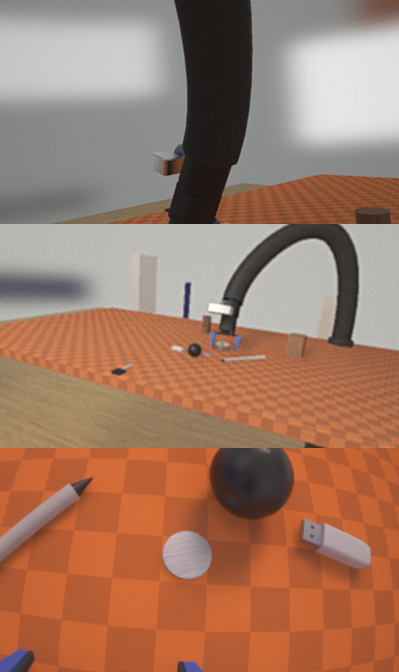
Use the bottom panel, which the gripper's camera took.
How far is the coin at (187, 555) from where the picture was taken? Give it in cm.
Roughly 11.9 centimetres.
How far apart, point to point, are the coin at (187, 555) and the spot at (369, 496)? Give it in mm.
Roughly 142 millimetres.
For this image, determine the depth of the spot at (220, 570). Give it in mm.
Roughly 122 millimetres.
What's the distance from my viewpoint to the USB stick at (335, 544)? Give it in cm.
Roughly 12.7 centimetres.
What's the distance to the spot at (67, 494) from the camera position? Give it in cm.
Roughly 10.9 centimetres.
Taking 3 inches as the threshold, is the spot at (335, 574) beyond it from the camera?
Yes.
